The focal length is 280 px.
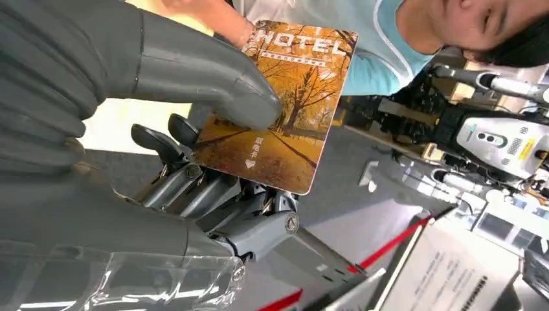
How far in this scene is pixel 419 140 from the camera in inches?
72.90

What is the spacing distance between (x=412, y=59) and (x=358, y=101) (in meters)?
1.725

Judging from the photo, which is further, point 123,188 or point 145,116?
point 123,188

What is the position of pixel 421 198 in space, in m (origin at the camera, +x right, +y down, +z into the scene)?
(1.578, 0.440, 2.994)

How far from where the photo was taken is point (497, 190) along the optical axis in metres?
1.626

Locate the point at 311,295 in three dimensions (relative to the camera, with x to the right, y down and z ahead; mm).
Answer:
(151, 567, 1144)

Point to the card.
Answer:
[285,110]

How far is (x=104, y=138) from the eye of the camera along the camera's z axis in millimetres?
489

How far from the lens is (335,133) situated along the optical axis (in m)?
2.496

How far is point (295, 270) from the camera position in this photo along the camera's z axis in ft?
4.000

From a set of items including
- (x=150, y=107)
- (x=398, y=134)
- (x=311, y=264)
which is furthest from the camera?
(x=398, y=134)

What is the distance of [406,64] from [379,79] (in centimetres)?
7.5

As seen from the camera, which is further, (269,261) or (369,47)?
(269,261)

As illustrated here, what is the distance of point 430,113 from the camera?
184.8 centimetres

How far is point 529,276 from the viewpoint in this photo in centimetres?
348.1

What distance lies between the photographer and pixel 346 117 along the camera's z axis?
2.489 meters

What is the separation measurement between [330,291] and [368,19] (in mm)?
957

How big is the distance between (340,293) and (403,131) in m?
1.299
